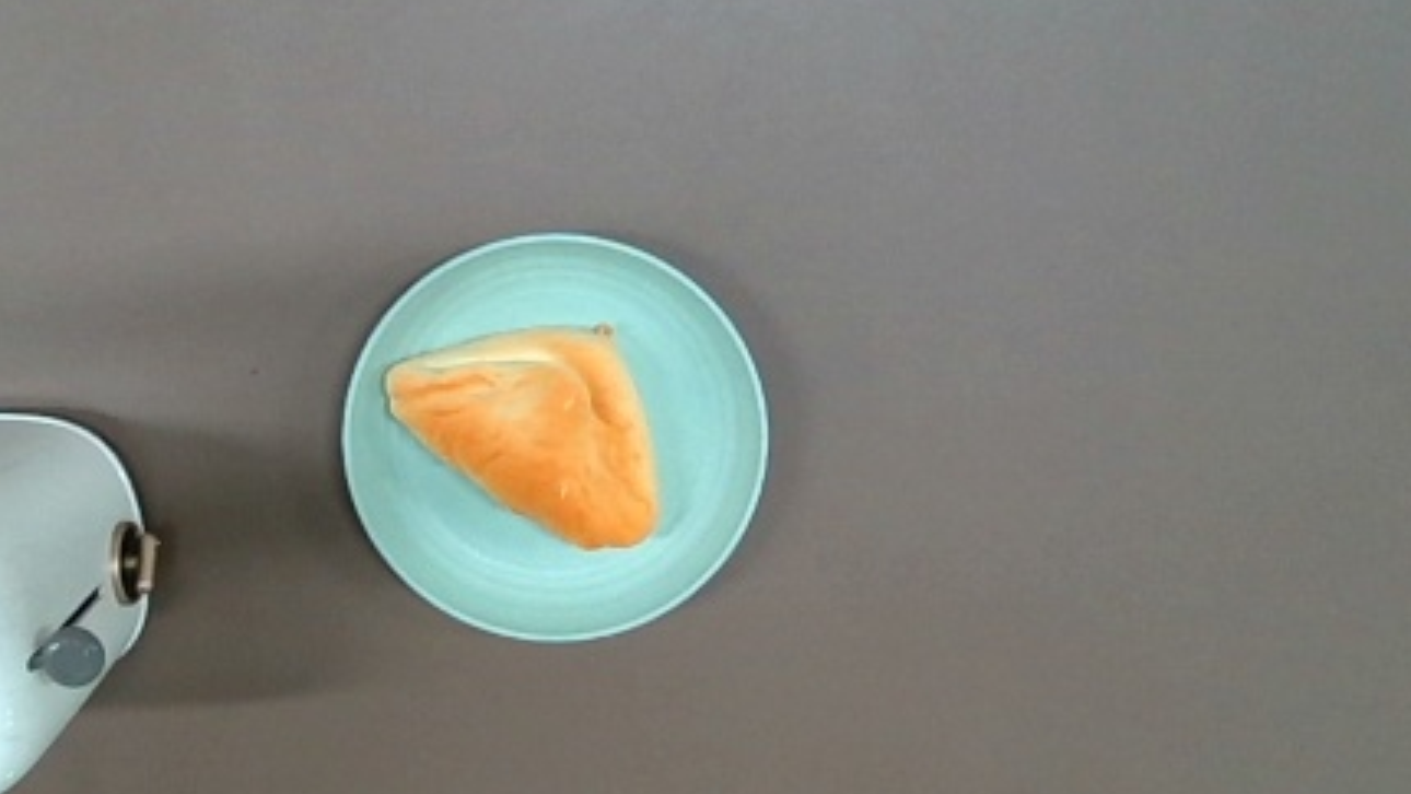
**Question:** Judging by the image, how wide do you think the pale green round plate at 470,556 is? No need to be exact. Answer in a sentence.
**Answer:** I'd estimate 0.20m.

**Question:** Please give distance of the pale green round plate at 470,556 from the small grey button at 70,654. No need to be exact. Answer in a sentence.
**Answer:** They're about 0.20m apart.

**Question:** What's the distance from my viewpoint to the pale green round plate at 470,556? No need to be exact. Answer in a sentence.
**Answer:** It's 0.63m away.

